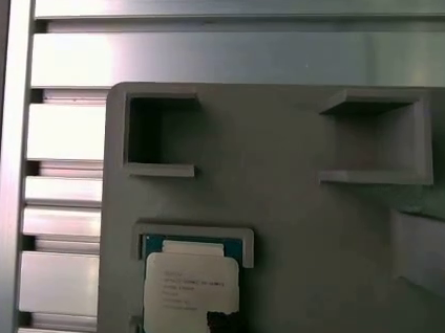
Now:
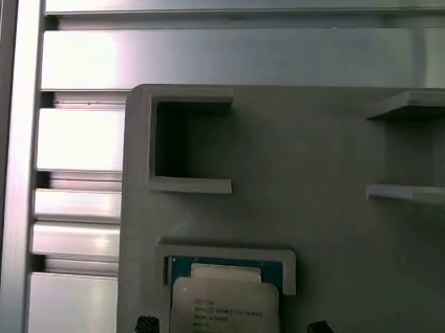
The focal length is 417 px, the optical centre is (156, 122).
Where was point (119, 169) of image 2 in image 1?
[101, 158]
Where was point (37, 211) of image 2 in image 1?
[27, 196]
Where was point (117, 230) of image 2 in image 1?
[99, 213]
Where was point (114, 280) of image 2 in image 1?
[97, 257]
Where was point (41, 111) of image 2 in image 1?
[31, 106]
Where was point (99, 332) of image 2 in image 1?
[83, 303]
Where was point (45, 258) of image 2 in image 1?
[35, 238]
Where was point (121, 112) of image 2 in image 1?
[103, 107]
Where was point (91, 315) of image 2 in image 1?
[76, 289]
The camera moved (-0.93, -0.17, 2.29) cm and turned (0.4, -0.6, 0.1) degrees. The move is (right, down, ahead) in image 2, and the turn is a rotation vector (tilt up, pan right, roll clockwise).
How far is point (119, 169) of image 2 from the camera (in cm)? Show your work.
Match in image 1: (101, 158)
Lens distortion: small
With the camera's turn undone = (101, 158) rotated by (-0.4, 0.6, -0.1) degrees = (105, 161)
Disparity in x = 105 - 119 = -14 px
Pixels from centre = 105 - 156 = -51 px
Depth = (focal length · move right - pixels from centre · move ahead) / disparity = (417 · (-0.93) - (-51) · 2.29) / (-14) = (-387.81 - (-116.79)) / (-14) = -271.02 / (-14) = 19.4 cm
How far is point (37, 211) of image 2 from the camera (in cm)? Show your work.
Match in image 1: (27, 196)
Lens distortion: small
With the camera's turn undone = (27, 196) rotated by (-0.4, 0.6, -0.1) degrees = (32, 199)
Disparity in y = 199 - 211 = -12 px
Pixels from centre = 199 - 122 = 77 px
Depth = (focal length · move down - pixels from centre · move ahead) / disparity = (417 · (-0.17) - 77 · 2.29) / (-12) = (-70.89 - 176.33) / (-12) = -247.22 / (-12) = 20.6 cm
